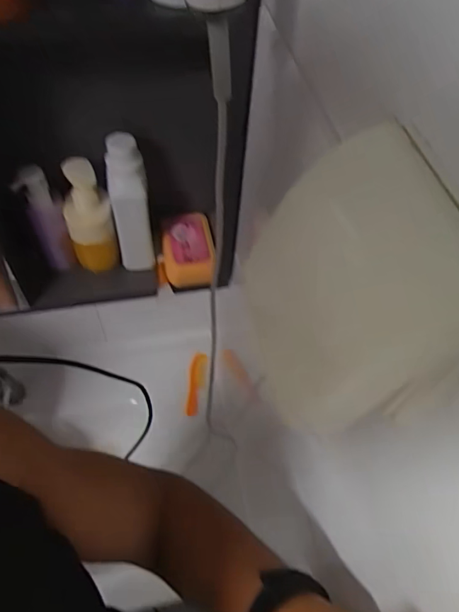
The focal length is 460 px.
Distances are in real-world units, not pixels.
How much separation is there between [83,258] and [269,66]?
0.346 metres

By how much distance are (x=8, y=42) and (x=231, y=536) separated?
0.506m

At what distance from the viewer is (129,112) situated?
1.687 feet

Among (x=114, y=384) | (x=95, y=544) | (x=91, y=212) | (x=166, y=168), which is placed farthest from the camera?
(x=114, y=384)

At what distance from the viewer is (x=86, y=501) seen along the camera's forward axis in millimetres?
379

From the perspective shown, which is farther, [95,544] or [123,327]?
[123,327]

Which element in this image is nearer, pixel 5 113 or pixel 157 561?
pixel 157 561

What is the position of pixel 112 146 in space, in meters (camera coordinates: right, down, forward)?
(-0.127, -0.173, 0.497)

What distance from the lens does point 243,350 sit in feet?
2.382

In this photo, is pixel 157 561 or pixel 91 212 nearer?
pixel 157 561

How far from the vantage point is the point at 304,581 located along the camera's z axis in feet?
1.072

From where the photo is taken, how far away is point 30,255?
630 millimetres

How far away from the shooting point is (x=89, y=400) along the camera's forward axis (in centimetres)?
88.4

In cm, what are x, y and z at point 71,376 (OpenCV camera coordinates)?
(-30.0, 13.4, 86.7)

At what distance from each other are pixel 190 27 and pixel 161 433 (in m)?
0.727

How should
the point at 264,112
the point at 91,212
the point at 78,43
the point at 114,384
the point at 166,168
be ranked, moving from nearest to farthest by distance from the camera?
1. the point at 78,43
2. the point at 264,112
3. the point at 91,212
4. the point at 166,168
5. the point at 114,384

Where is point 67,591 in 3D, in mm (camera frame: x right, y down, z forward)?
(-180, 317, 508)

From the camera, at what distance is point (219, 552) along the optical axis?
0.411 metres

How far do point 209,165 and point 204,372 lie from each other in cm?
49.4

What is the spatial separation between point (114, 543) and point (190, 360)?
0.571m

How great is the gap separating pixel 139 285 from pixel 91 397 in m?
0.355

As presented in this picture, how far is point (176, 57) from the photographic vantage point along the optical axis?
408 mm

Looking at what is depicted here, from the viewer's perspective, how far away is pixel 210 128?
519 millimetres
